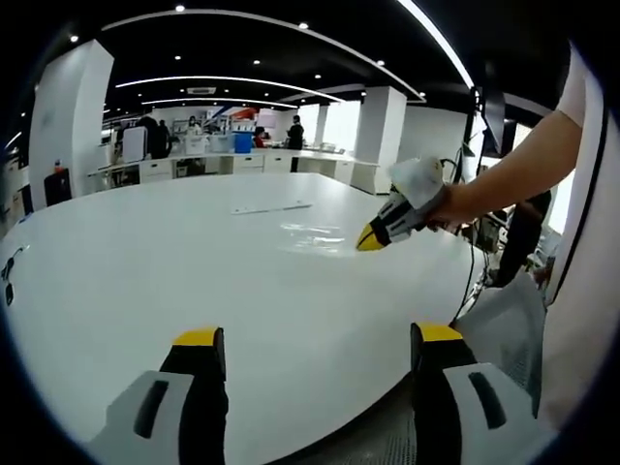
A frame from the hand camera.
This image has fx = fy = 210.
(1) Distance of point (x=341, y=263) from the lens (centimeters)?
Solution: 43.1
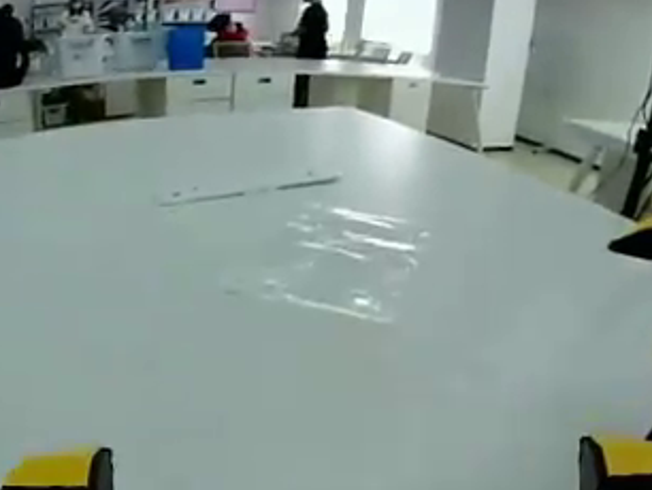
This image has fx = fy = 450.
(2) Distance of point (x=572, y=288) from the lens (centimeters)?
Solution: 47.0
